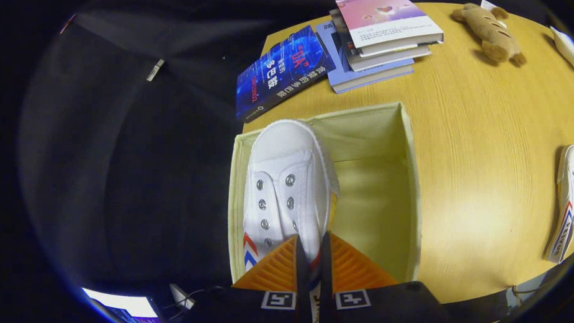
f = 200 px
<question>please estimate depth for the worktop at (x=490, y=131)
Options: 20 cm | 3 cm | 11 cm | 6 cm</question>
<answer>20 cm</answer>
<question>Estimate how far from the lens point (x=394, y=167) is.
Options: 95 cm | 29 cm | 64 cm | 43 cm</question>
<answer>29 cm</answer>
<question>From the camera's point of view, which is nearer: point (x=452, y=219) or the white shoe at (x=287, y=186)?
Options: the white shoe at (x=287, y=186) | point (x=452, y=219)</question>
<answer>the white shoe at (x=287, y=186)</answer>
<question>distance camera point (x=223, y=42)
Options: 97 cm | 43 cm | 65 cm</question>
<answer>65 cm</answer>
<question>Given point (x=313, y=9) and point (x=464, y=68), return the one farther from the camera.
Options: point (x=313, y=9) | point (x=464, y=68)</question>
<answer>point (x=313, y=9)</answer>
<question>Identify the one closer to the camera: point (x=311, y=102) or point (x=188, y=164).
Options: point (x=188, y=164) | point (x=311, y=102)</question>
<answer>point (x=311, y=102)</answer>
